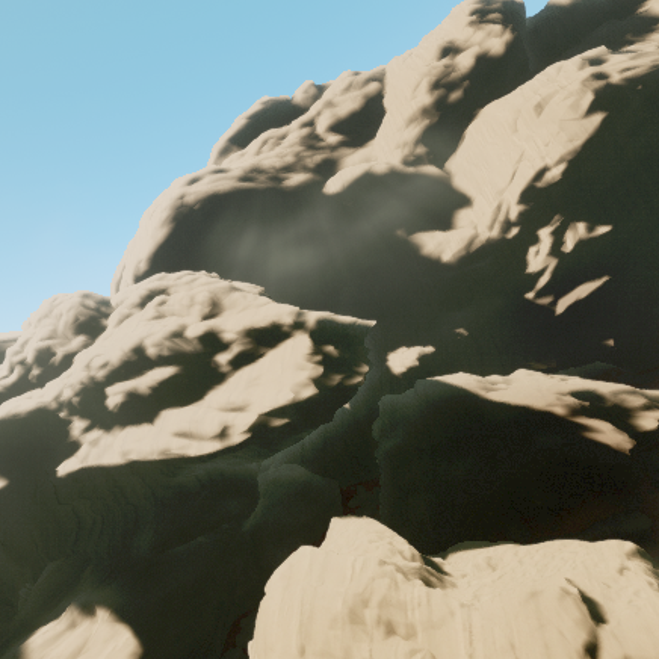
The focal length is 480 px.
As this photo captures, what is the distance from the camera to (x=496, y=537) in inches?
1251

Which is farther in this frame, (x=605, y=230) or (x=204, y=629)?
(x=605, y=230)

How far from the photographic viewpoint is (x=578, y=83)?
60.7 metres

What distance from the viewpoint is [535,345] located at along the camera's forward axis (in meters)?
60.3

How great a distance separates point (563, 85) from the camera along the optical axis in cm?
6203

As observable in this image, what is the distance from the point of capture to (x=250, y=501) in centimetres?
3348

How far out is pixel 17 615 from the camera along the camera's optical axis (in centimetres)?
2894

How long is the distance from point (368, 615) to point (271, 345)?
19224 millimetres

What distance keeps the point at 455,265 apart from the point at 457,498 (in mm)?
41604

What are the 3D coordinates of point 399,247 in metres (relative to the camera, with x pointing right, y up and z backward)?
(10.74, 12.96, -73.85)

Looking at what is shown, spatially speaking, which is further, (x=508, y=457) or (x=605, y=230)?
(x=605, y=230)

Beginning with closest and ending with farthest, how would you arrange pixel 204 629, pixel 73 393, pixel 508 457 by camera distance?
1. pixel 204 629
2. pixel 508 457
3. pixel 73 393

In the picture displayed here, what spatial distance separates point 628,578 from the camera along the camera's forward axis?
15905mm

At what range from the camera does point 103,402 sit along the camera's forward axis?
33.9 metres

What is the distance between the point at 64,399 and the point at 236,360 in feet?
45.4

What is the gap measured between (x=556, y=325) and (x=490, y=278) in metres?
11.3

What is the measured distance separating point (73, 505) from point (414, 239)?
55.7m

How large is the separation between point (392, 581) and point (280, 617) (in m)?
3.98

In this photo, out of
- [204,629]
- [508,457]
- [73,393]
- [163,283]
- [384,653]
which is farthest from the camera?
[163,283]

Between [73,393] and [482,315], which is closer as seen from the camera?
[73,393]

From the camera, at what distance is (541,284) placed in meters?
62.6

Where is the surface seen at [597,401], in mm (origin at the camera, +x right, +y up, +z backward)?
(18544, -4775, -34745)

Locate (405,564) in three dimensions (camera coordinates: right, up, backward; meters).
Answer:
(2.63, -8.09, -17.88)
